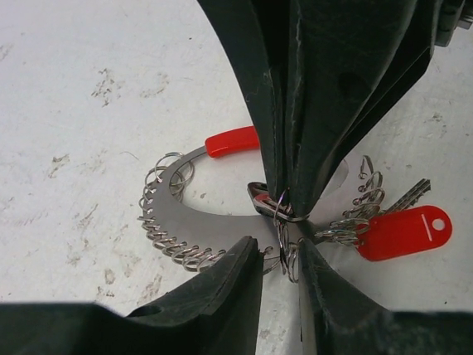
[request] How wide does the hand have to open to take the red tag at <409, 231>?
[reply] 0.02 meters.
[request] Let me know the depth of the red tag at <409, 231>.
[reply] 0.18 meters.
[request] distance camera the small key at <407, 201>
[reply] 0.19 meters.
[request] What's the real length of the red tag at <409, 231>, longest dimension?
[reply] 0.05 meters.
